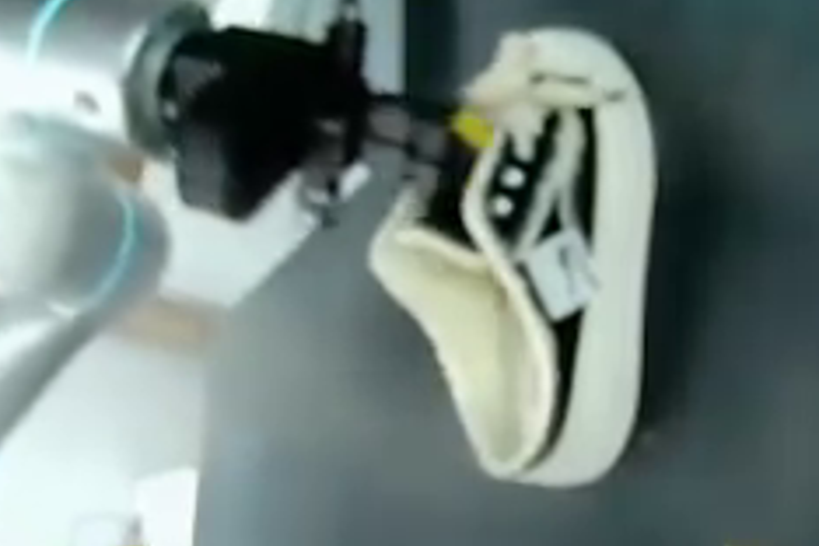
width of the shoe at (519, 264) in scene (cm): 13.8
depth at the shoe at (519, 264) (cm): 33.2
